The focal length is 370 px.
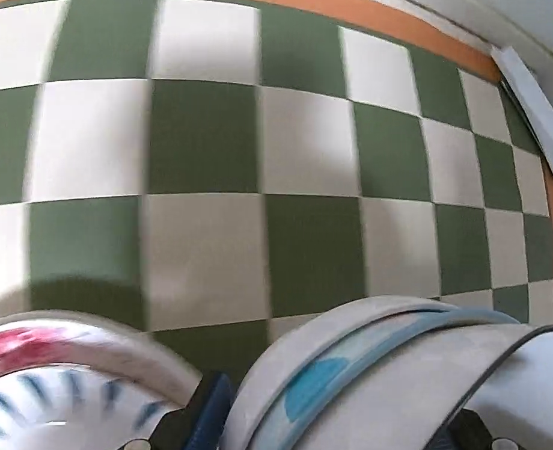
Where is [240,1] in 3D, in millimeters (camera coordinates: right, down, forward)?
(-32, -175, 248)

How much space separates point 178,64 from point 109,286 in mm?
145

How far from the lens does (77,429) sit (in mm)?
151

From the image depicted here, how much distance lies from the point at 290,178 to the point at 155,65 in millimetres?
119

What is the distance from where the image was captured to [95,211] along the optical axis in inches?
7.51

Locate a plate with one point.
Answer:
[32, 411]

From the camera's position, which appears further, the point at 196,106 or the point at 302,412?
the point at 196,106

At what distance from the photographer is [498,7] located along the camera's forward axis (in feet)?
1.112

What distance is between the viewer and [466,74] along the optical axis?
33.8 centimetres

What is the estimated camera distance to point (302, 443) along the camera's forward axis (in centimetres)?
6.8

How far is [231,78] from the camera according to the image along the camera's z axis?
234mm

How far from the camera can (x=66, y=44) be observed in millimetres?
195

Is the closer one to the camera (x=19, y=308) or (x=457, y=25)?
(x=19, y=308)

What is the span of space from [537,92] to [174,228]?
1.518 feet

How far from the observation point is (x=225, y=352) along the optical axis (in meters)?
0.204

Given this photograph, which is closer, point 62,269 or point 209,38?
point 62,269

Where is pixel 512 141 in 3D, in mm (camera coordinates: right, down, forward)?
(265, -106, 352)

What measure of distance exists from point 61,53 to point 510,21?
1.617ft

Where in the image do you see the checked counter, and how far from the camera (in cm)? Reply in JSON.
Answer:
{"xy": [207, 159], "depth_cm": 22.0}
